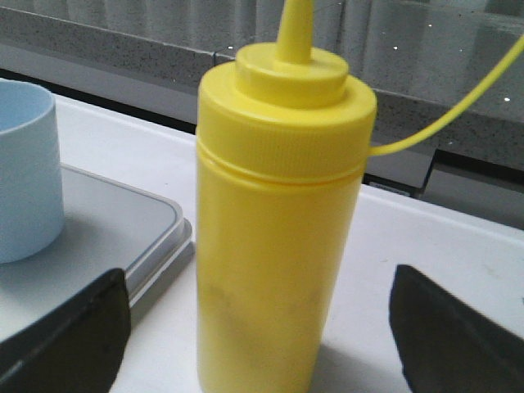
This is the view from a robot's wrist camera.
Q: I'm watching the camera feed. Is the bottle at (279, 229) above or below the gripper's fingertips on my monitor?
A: above
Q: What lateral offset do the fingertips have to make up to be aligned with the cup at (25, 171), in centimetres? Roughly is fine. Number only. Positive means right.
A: -12
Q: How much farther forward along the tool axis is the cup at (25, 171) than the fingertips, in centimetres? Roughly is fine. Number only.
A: 9
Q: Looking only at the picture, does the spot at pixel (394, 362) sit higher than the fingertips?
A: no
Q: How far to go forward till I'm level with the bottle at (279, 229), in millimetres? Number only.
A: 19
